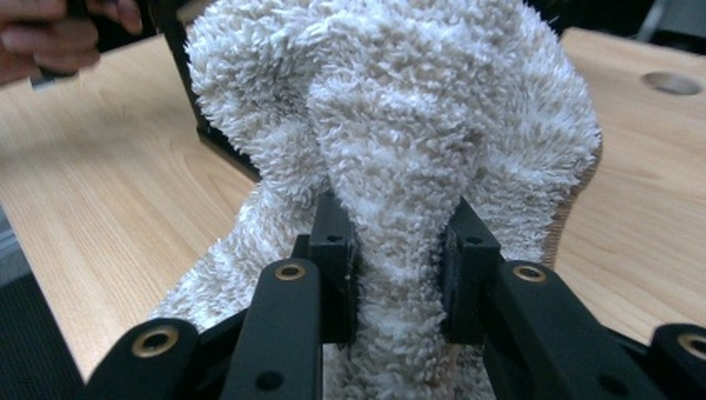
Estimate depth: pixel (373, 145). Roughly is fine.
about 0.08 metres

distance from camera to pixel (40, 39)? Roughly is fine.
about 0.25 metres

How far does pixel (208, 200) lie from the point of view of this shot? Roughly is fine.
about 0.27 metres

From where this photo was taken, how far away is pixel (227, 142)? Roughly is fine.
about 0.30 metres

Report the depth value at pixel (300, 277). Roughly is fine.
about 0.07 metres

